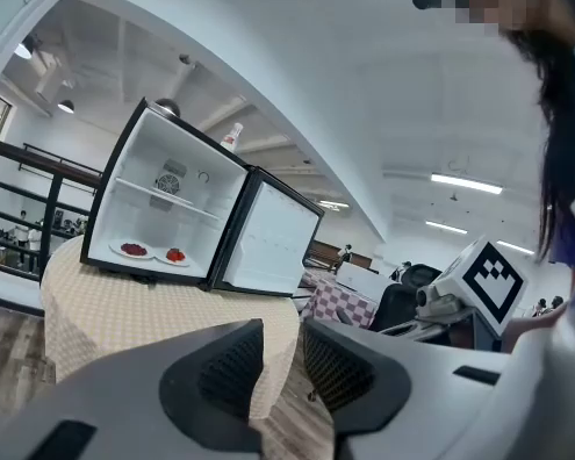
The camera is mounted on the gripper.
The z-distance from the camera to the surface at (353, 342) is 75 mm.
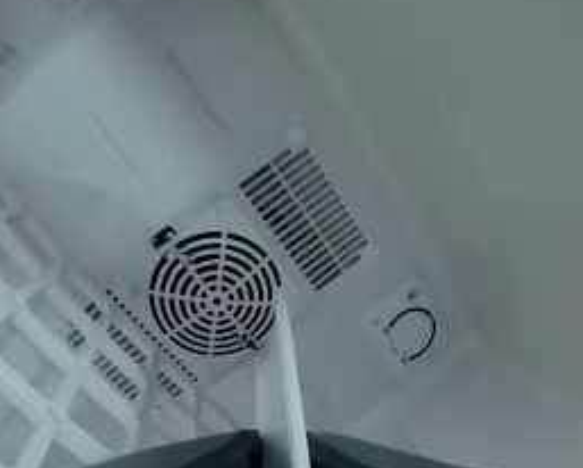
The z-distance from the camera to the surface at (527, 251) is 144 mm.
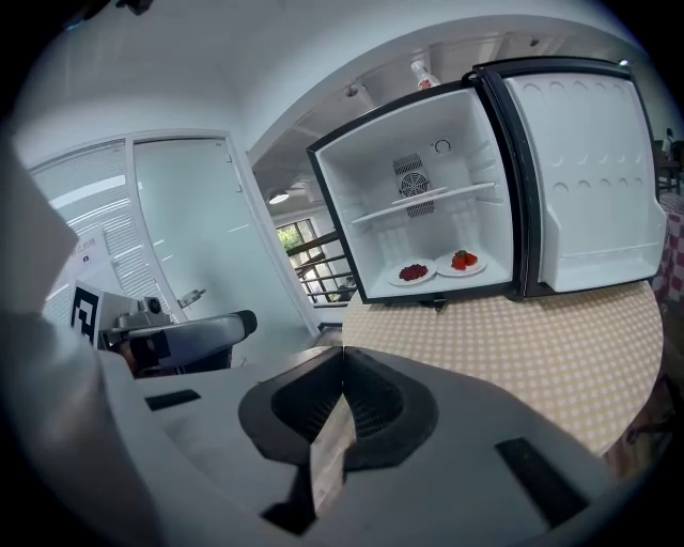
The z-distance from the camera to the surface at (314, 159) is 353 mm.
